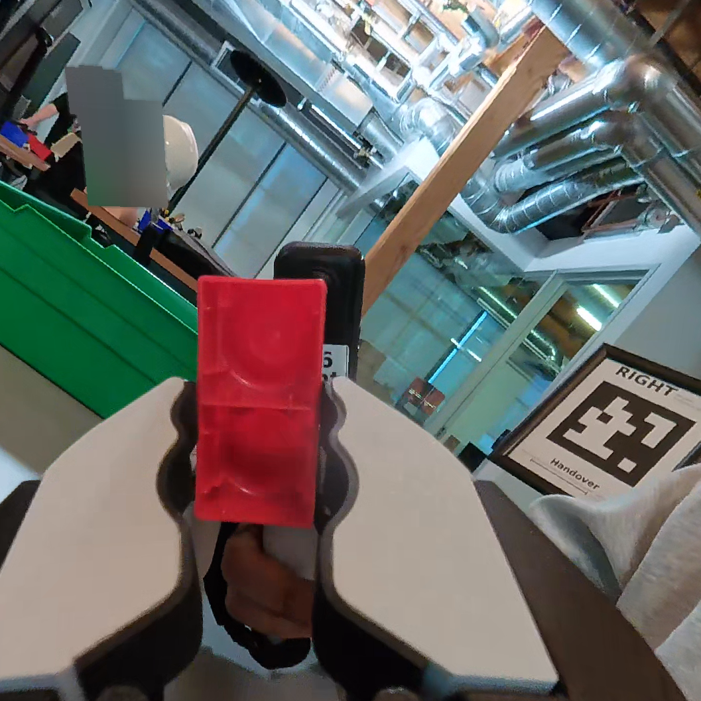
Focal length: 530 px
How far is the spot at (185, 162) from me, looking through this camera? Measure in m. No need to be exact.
Around 1.79m.

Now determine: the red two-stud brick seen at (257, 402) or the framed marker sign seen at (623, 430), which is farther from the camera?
The framed marker sign.

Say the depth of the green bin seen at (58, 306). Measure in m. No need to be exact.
Around 0.38m.

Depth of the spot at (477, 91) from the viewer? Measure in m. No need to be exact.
Around 4.44m.

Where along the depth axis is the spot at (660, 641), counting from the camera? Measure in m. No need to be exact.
Around 0.34m.

